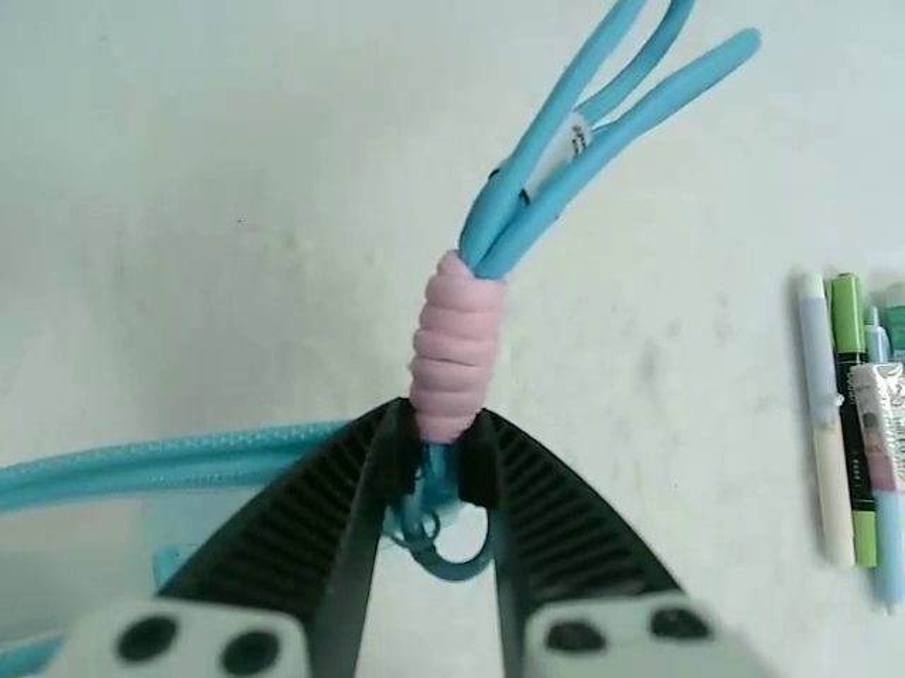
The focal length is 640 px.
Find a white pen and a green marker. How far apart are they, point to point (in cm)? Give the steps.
White pen: pixel (825, 399), depth ≈ 31.2 cm
Green marker: pixel (850, 339), depth ≈ 31.1 cm
Difference across the image ≈ 3.1 cm
Depth difference = 31.2 - 31.1 = 0.1 cm
Distance = √(difference across the image² + depth difference²) = √(3.1² + 0.1²) = 3.1 cm
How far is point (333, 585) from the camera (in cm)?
8.7
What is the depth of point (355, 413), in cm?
31.8
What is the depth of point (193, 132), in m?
0.340
